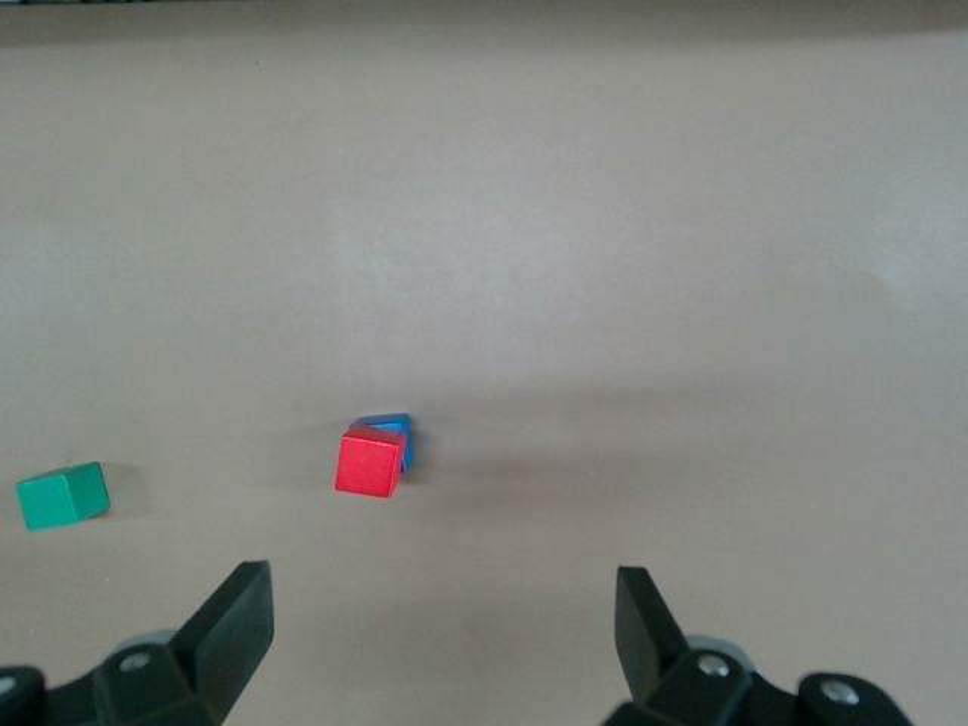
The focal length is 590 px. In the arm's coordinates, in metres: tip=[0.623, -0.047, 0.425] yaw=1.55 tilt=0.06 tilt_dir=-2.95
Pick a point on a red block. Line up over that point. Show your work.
Red block: at (371, 452)
Where the gripper would land: (478, 400)
Offset right in the picture ≈ -0.089 m
Offset up in the picture ≈ -0.032 m
Picture right, in the arm's axes = (cos(yaw), sin(yaw)) = (cos(1.55), sin(1.55)) = (0.021, 1.000)
Picture up, in the arm's axes = (-sin(yaw), cos(yaw)) = (-1.000, 0.021)
Move = offset right × picture right + offset up × picture up = -0.089 × (0.021, 1.000) + (-0.032) × (-1.000, 0.021) = (0.030, -0.090) m
Goal = tip + move = (0.623, -0.047) + (0.030, -0.090) = (0.653, -0.137) m
Length of the move = √(0.030² + (-0.090)²) = 0.095 m
Already lined up (within 0.02 m)? 0.095 ≥ 0.02, so no
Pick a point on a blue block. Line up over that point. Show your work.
Blue block: at (390, 422)
Where the gripper would land: (478, 400)
Offset right in the picture ≈ -0.083 m
Offset up in the picture ≈ -0.016 m
Picture right, in the arm's axes = (cos(yaw), sin(yaw)) = (cos(1.55), sin(1.55)) = (0.021, 1.000)
Picture up, in the arm's axes = (-sin(yaw), cos(yaw)) = (-1.000, 0.021)
Move = offset right × picture right + offset up × picture up = -0.083 × (0.021, 1.000) + (-0.016) × (-1.000, 0.021) = (0.014, -0.083) m
Goal = tip + move = (0.623, -0.047) + (0.014, -0.083) = (0.637, -0.130) m
Length of the move = √(0.014² + (-0.083)²) = 0.084 m
Already lined up (within 0.02 m)? 0.084 ≥ 0.02, so no
